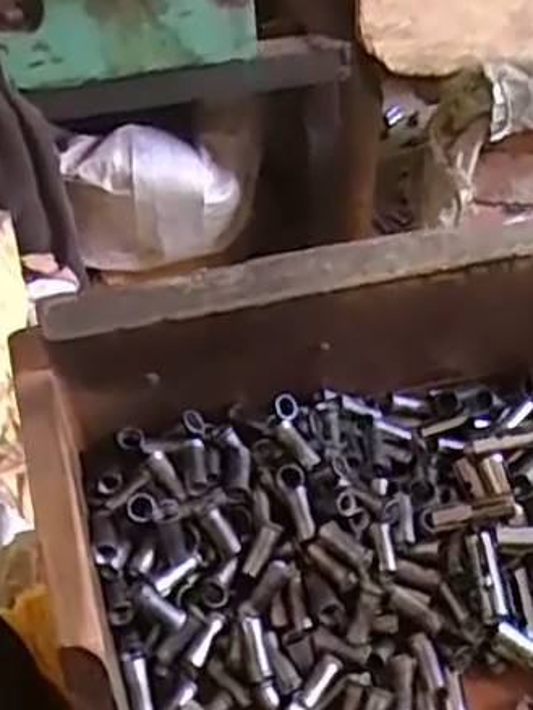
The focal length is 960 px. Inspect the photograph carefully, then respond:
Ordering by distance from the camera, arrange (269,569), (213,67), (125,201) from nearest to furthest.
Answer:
(269,569)
(213,67)
(125,201)

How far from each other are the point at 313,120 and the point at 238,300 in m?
0.63

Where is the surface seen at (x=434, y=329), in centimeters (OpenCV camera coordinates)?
(8.5, -1.2, 48.3)

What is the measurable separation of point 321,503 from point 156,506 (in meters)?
0.07

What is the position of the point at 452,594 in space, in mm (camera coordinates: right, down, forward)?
(81, 104, 406)

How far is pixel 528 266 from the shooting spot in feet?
1.44

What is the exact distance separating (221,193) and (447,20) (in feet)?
0.95

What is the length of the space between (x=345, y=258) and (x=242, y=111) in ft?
2.16

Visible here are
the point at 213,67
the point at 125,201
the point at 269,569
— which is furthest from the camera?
the point at 125,201

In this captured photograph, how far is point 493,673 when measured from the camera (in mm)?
404

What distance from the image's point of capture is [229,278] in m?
0.42

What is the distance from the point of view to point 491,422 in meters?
0.46

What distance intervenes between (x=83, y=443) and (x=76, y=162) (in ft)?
1.94

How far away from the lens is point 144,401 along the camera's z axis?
0.47m

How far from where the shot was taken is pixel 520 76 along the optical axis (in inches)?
35.50

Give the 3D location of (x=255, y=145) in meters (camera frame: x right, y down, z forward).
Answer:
(-0.010, -0.228, 1.090)

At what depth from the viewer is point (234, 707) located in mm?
399

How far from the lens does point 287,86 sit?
38.07 inches

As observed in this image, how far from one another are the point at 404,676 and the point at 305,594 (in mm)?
55

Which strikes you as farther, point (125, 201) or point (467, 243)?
point (125, 201)

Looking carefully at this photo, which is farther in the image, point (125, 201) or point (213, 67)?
point (125, 201)

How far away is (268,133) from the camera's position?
42.03 inches
